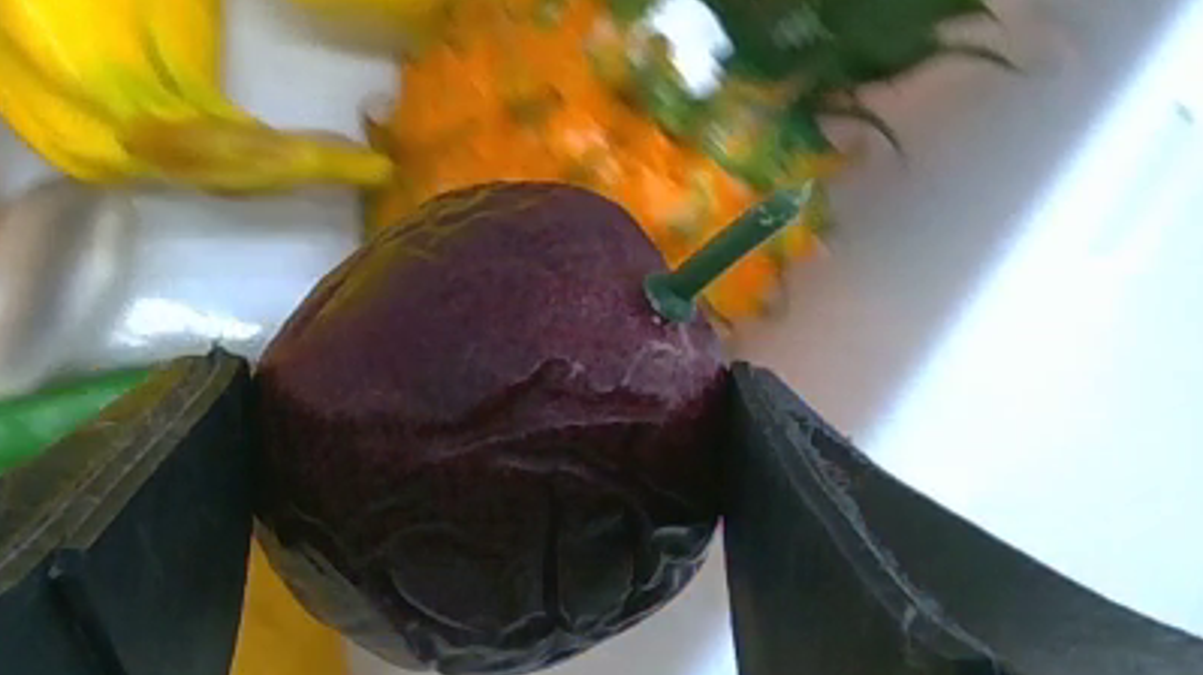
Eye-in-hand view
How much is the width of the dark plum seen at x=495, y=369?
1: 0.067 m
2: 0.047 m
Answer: 2: 0.047 m
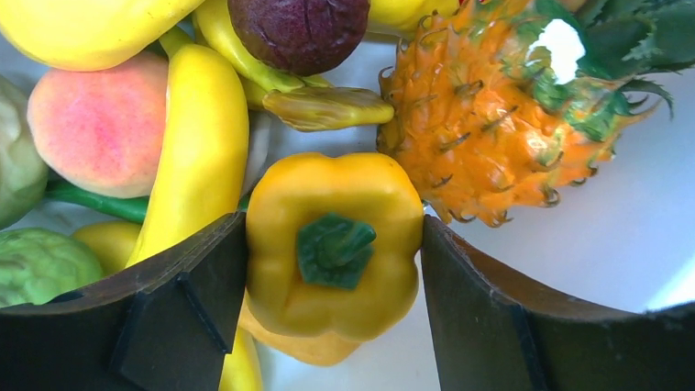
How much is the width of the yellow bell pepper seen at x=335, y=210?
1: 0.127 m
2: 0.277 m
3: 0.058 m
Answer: 3: 0.058 m
